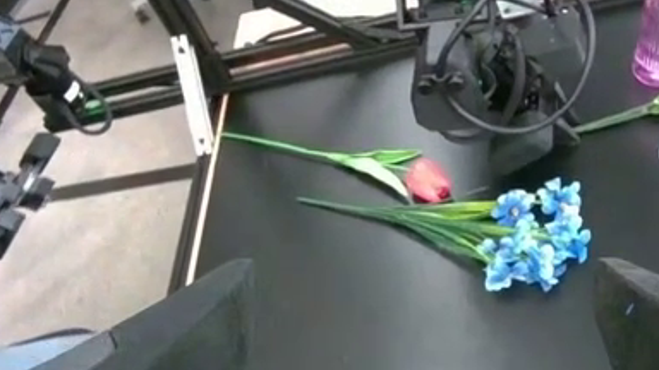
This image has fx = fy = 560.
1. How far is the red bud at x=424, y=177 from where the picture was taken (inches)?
The red bud at x=424, y=177 sits about 22.4 inches away.
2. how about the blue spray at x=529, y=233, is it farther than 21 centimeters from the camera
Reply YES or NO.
YES
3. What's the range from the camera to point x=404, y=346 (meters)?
That's 0.493 meters.
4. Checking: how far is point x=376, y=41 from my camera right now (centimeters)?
73.3 centimeters.
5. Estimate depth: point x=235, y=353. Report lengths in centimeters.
It's 9.4 centimeters away.
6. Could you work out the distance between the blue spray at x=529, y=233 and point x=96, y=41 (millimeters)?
Around 2575 millimeters, point to point.
